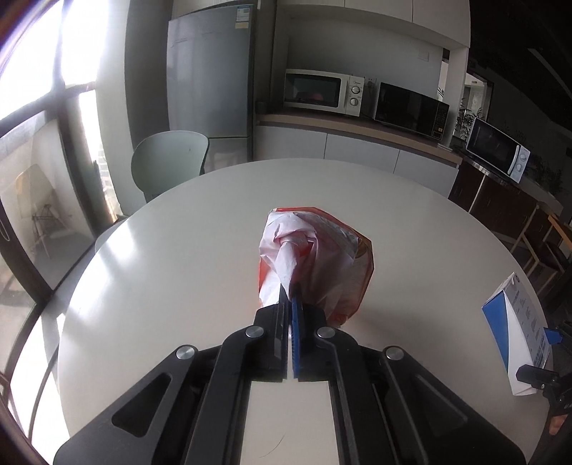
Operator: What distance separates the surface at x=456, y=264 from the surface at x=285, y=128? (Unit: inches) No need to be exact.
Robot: 41
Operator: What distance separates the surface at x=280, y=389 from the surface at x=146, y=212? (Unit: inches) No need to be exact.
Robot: 13
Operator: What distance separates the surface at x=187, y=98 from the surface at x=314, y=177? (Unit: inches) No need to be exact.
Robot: 39
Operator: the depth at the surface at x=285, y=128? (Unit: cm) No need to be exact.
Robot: 107
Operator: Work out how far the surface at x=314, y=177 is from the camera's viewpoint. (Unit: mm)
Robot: 446
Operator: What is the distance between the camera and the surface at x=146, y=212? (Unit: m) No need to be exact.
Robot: 0.32
